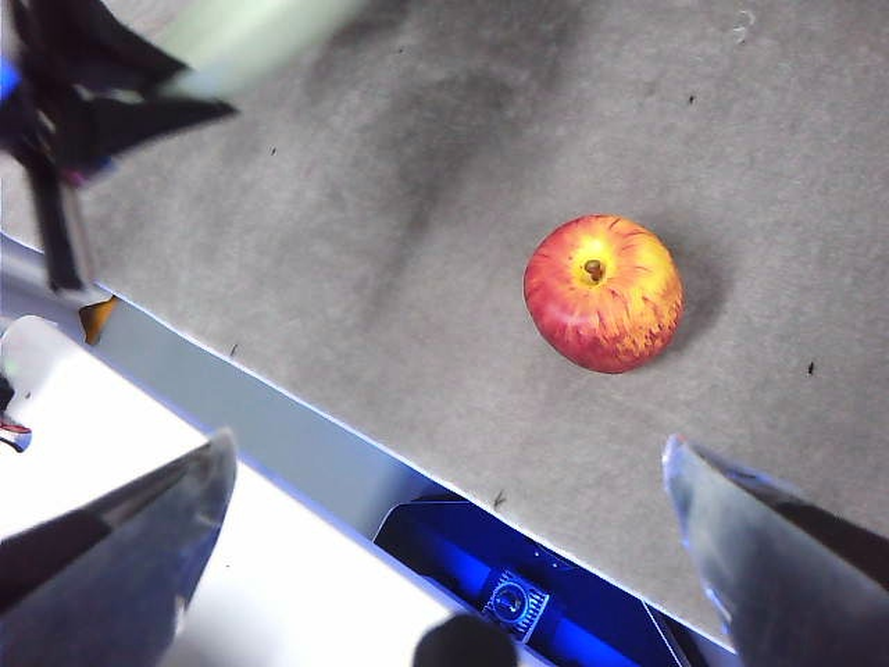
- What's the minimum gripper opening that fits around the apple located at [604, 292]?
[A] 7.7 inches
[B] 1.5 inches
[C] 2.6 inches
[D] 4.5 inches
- C
